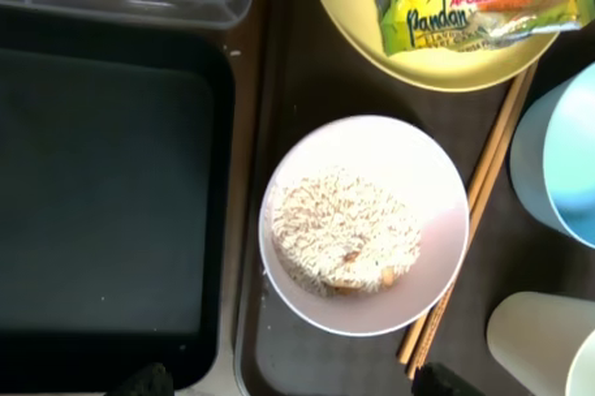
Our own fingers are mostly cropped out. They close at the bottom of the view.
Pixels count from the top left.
Between the white bowl at (375,145) and the black tray at (51,117), the end effector is closest to the white bowl.
To face the round yellow plate at (436,69) head-on, the hand should translate 94mm right and 49mm up.
The along-axis distance from the fingertips to the round yellow plate at (436,69) works out to 221mm.
